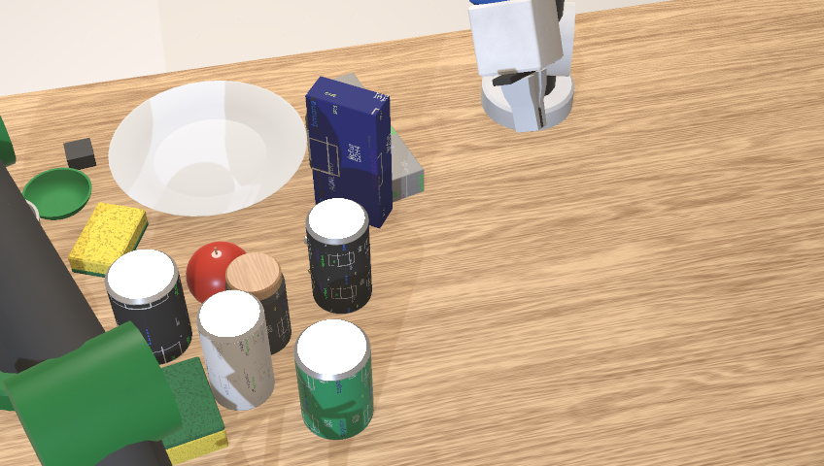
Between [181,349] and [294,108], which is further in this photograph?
[294,108]

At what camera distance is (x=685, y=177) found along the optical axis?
146.0cm

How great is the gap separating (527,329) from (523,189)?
21.3 centimetres

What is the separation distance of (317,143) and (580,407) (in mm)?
410

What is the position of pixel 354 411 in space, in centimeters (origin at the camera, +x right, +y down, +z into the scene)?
(-5.7, 17.5, 117.7)

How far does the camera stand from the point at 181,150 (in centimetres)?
149.1

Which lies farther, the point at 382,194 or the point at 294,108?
the point at 294,108

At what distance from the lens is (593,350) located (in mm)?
1283

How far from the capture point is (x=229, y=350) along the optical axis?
1154 millimetres

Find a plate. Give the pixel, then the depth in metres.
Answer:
[207,148], 1.494 metres

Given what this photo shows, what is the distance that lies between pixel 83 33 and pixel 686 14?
1578 mm

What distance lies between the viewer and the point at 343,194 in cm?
138.8

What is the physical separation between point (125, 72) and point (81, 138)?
3.926ft

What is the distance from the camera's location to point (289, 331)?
1279 millimetres

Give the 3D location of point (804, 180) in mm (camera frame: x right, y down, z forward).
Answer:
(475, -64, 1455)

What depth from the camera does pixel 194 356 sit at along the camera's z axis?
1.281m

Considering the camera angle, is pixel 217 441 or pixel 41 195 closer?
pixel 217 441

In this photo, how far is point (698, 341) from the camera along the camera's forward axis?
1.291 metres
